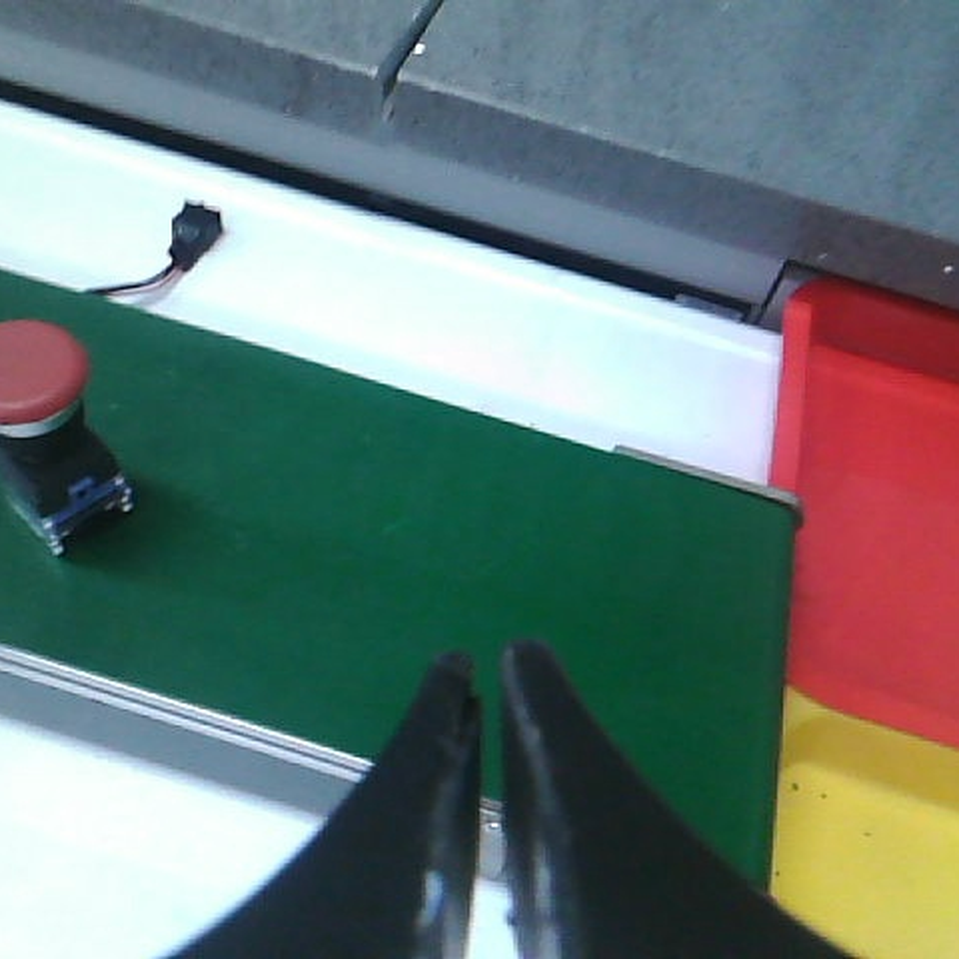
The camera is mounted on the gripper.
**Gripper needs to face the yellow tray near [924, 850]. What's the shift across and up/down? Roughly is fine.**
Jog 0.16 metres to the right and 0.21 metres down.

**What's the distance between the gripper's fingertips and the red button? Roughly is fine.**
Around 0.21 metres to the red button.

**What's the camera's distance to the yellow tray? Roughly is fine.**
The yellow tray sits about 0.38 metres away.

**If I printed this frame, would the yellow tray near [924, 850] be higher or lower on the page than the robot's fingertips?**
In the frame, the yellow tray near [924, 850] appears lower than the robot's fingertips.

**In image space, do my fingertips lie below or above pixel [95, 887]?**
The fingertips appear above pixel [95, 887] in the picture.

